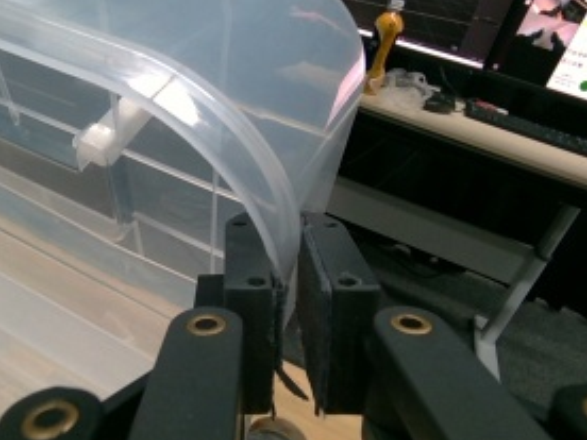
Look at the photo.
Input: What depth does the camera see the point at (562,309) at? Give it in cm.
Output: Roughly 201.7 centimetres from the viewpoint.
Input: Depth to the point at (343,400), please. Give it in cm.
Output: 8.6 centimetres from the camera.
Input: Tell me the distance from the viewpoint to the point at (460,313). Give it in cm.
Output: It's roughly 178.7 centimetres from the lens.
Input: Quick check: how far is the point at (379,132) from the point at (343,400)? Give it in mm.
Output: I'd say 944 millimetres.
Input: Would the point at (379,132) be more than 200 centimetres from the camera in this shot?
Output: Nope.
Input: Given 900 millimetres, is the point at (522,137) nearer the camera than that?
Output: Nope.
